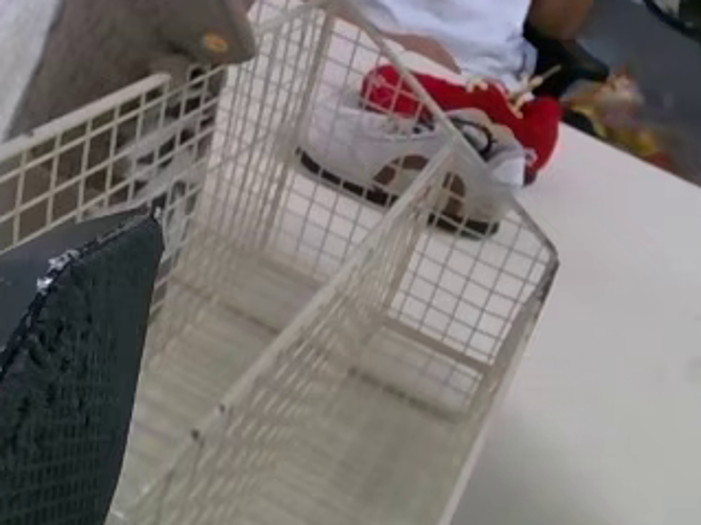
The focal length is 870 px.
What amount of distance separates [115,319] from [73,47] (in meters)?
0.208

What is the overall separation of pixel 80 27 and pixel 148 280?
195 millimetres

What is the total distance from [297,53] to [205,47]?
0.130 meters

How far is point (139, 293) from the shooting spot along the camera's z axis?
0.096m

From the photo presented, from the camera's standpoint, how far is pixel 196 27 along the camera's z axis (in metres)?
0.258

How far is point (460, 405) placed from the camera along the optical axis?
45.8 cm

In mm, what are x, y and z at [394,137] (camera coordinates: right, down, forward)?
(29, -85, 577)

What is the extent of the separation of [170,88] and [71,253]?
21.5 cm

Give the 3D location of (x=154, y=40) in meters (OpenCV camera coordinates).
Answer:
(-0.061, -0.069, 0.266)

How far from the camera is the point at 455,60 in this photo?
3.559 feet

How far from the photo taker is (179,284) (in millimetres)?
466

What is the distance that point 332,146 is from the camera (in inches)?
23.02

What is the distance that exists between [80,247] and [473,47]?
1.084 m

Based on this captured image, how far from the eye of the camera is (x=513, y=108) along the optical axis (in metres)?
0.675

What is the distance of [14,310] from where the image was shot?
7.1cm

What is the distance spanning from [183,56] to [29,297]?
21.3 cm

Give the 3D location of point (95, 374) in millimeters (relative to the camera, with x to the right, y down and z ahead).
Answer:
(-24, 10, 82)

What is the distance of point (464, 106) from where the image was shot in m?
0.671
